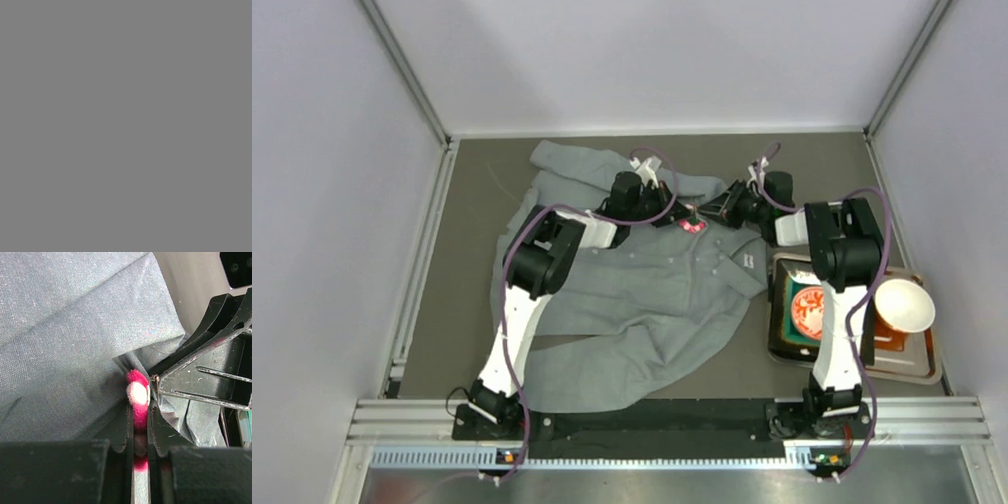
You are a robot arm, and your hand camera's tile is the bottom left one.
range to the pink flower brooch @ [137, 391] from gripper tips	1.0 in
